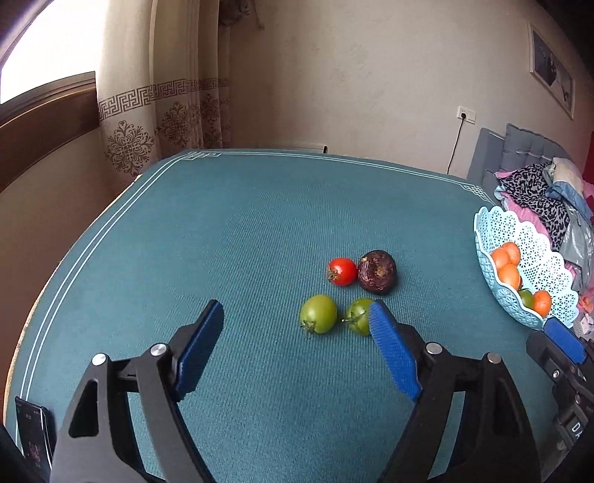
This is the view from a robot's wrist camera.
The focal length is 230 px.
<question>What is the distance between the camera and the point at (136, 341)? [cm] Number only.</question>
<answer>14.6</answer>
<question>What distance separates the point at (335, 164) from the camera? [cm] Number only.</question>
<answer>42.7</answer>
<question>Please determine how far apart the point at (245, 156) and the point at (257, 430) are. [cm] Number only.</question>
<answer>44.8</answer>
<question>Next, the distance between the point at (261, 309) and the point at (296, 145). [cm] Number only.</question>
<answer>133.1</answer>
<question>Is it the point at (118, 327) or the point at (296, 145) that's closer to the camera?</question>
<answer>point at (118, 327)</answer>
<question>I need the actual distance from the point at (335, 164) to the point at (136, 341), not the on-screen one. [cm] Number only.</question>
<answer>42.6</answer>
